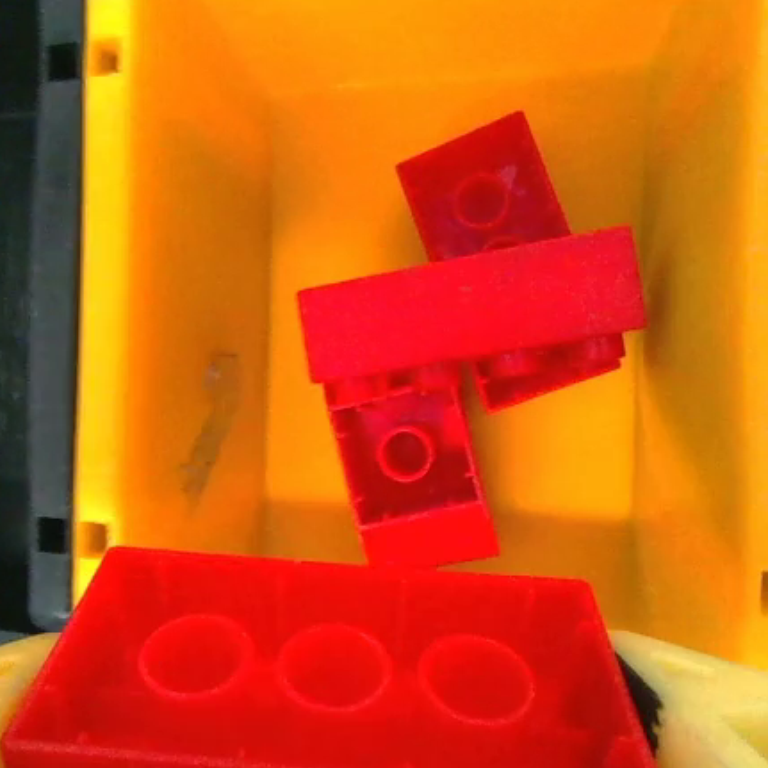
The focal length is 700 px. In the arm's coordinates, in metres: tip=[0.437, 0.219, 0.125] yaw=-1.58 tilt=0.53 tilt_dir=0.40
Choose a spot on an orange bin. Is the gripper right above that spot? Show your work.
Orange bin: at (170, 245)
Going straight down, the gripper lands at: (332, 670)
Gap right in the image ≈ -0.042 m
Gap up in the image ≈ 0.069 m
Image right, in the arm's axes = (cos(yaw), sin(yaw)) = (cos(-1.58), sin(-1.58)) = (-0.009, -1.000)
Image up, in the arm's axes = (-sin(yaw), cos(yaw)) = (1.000, -0.009)
Move = gap right × image right + gap up × image up = -0.042 × (-0.009, -1.000) + 0.069 × (1.000, -0.009) = (0.069, 0.041) m
Target = tip + move = (0.437, 0.219) + (0.069, 0.041) = (0.506, 0.260) m
Length of the move = √(0.069² + 0.041²) = 0.080 m
Lined up (within 0.02 m)? 0.080 ≥ 0.02, so no
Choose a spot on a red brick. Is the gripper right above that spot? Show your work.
Red brick: at (330, 699)
Going straight down, the gripper lands at: (332, 670)
Gap right in the image ≈ 0.004 m
Gap up in the image ≈ 0.003 m
Image right, in the arm's axes = (cos(yaw), sin(yaw)) = (cos(-1.58), sin(-1.58)) = (-0.009, -1.000)
Image up, in the arm's axes = (-sin(yaw), cos(yaw)) = (1.000, -0.009)
Move = gap right × image right + gap up × image up = 0.004 × (-0.009, -1.000) + 0.003 × (1.000, -0.009) = (0.003, -0.004) m
Target = tip + move = (0.437, 0.219) + (0.003, -0.004) = (0.440, 0.215) m
Length of the move = √(0.003² + (-0.004)²) = 0.005 m
Lined up (within 0.02 m)? 0.005 < 0.02, so yes
